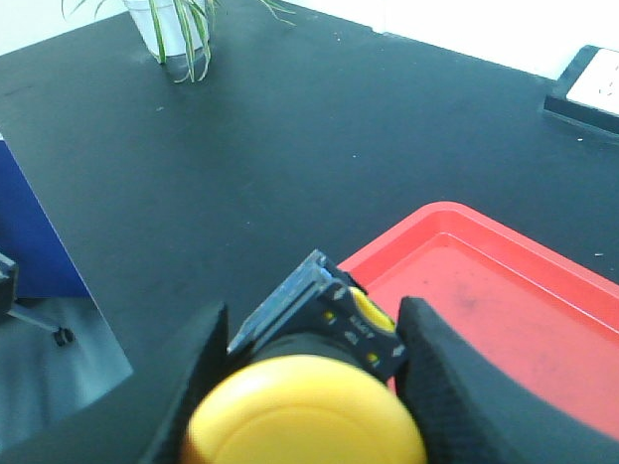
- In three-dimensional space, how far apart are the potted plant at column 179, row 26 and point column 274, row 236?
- approx. 648 millimetres
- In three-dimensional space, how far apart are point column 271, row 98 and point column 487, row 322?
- approx. 566 millimetres
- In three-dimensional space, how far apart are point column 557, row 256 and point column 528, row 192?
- approx. 146 millimetres
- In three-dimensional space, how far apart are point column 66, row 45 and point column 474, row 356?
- approx. 1397 millimetres
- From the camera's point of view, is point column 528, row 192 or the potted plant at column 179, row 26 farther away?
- the potted plant at column 179, row 26
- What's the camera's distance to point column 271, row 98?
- approx. 872 millimetres
